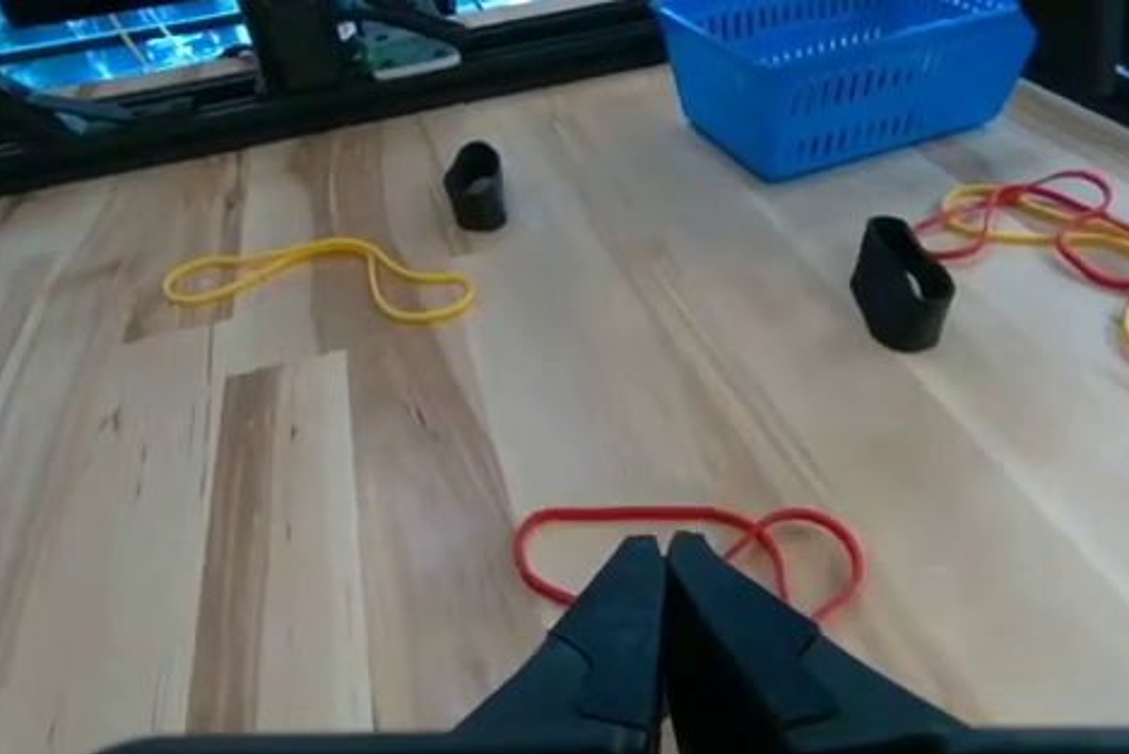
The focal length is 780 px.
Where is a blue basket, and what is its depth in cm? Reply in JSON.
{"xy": [824, 83], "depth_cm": 31.7}
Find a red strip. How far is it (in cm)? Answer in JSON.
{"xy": [610, 514], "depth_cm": 21.8}
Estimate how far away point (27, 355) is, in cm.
30.6
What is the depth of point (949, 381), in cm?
24.6
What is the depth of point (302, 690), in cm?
18.8
